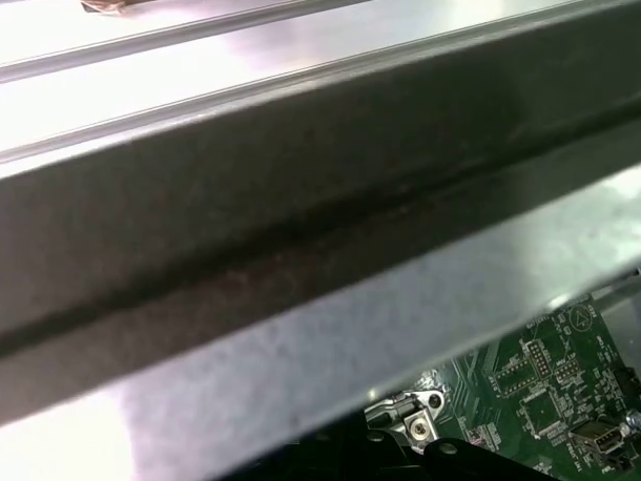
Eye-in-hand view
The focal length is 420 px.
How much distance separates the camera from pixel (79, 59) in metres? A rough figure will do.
Approximately 0.20 m.
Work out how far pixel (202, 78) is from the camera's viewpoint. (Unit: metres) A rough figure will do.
Estimated at 0.21 m.
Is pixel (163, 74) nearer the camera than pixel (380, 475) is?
No.
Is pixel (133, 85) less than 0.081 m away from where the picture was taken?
No.
